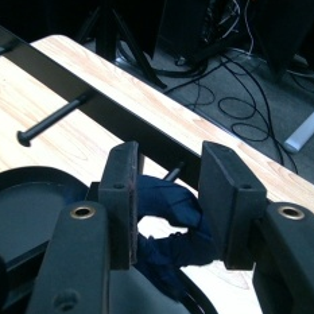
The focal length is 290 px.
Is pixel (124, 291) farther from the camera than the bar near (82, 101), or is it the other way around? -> Pixel (124, 291), by depth.
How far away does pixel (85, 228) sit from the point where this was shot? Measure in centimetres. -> That's 6.5cm.
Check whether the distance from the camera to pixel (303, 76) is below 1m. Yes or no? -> no
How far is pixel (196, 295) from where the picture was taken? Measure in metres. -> I'd say 0.262m.
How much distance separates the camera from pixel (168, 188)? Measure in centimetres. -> 11.3cm from the camera.
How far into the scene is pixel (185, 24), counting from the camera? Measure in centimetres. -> 147.7cm.
